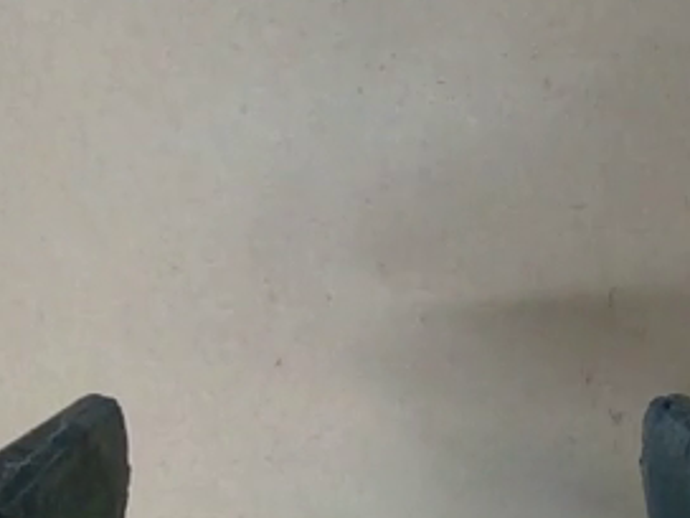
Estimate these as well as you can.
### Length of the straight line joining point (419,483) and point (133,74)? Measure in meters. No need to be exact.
Looks like 0.09 m.

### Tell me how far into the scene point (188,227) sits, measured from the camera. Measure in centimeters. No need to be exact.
It's roughly 20 cm from the lens.

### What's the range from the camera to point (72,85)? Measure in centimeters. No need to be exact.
Point (72,85) sits about 20 cm away.

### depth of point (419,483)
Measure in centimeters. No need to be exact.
18 cm from the camera.

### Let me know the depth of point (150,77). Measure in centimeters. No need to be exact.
Roughly 20 cm from the viewpoint.

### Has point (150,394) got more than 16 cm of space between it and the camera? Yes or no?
Yes.

